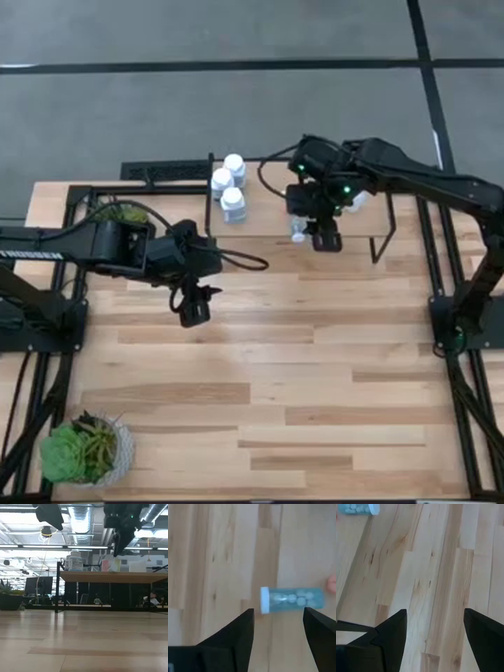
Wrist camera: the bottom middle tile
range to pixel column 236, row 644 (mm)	66
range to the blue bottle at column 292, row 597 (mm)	153
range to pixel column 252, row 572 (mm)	313
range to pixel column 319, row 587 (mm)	166
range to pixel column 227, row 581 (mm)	313
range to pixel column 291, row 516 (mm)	166
